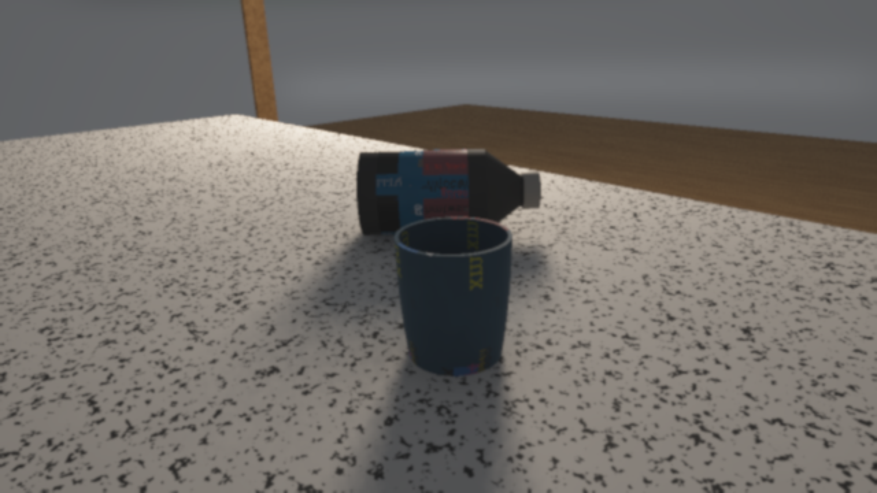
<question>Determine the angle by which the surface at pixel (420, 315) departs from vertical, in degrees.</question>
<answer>4</answer>
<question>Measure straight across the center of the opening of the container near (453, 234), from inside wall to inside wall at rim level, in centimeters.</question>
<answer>5.2</answer>
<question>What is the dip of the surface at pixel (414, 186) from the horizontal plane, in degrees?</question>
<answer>67</answer>
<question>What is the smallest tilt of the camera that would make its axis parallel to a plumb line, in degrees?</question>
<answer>70</answer>
